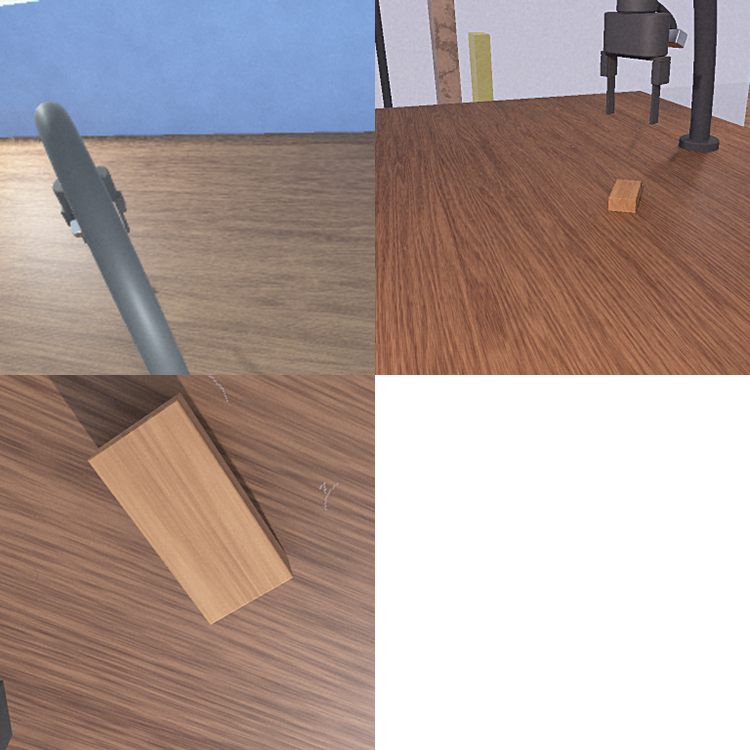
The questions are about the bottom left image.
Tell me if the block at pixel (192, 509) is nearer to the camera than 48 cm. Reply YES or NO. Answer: YES
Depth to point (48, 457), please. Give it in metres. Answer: 0.254 m
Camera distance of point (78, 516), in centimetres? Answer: 26.5 cm
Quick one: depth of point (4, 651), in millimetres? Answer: 295 mm
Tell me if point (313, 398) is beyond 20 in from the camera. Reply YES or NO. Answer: NO
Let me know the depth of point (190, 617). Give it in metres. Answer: 0.282 m
